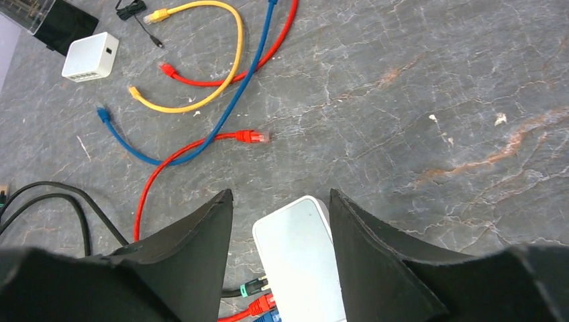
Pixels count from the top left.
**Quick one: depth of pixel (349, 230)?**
Pixel (349, 230) sits about 10.1 cm away.

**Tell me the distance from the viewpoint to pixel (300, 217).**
Estimated at 25.2 cm.

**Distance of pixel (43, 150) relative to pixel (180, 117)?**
Looks like 32.0 cm.

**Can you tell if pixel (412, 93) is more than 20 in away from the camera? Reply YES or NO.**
NO.

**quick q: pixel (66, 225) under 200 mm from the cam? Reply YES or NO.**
NO.

